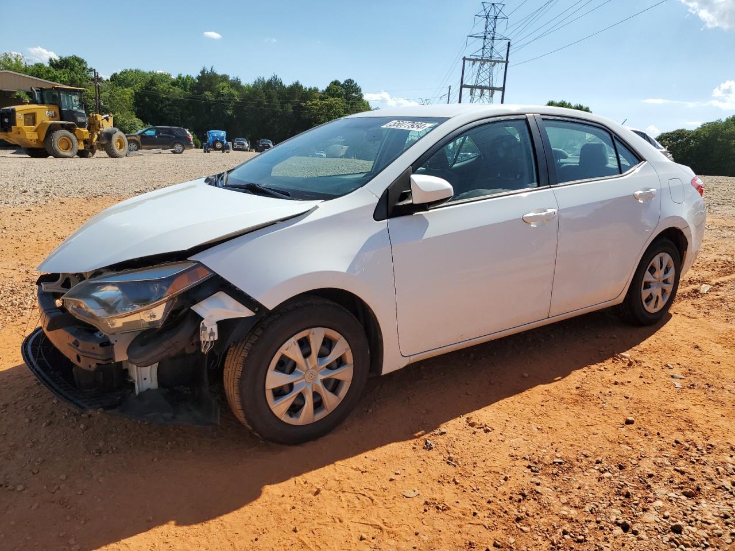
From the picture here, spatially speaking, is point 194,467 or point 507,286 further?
point 507,286

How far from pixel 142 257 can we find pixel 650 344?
12.4 ft

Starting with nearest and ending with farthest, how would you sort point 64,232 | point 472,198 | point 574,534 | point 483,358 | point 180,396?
point 574,534, point 180,396, point 472,198, point 483,358, point 64,232

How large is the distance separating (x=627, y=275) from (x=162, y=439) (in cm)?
341

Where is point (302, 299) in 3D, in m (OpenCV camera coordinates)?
(-0.33, 0.12, 2.82)

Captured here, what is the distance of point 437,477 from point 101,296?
1820 millimetres

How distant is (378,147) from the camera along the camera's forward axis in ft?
11.5

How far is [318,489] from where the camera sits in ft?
8.76

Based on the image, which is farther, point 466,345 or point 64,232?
point 64,232

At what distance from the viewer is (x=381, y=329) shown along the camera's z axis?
306 cm

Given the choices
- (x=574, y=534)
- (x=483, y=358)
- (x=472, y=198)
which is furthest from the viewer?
(x=483, y=358)

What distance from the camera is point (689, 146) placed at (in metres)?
41.6

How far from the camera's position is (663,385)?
3756 millimetres

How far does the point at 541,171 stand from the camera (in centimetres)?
374

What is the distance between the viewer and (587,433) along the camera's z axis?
10.4 ft

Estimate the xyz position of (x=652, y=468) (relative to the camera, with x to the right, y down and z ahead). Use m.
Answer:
(1.44, 0.97, 2.84)

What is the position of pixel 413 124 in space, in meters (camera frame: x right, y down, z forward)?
(0.30, -0.97, 3.60)

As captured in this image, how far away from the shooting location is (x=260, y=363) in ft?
8.87

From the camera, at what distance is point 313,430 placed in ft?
9.74

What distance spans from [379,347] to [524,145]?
1.72 m

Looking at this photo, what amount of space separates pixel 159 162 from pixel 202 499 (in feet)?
85.1

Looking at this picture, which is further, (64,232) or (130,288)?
(64,232)

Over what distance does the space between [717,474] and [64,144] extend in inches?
1148
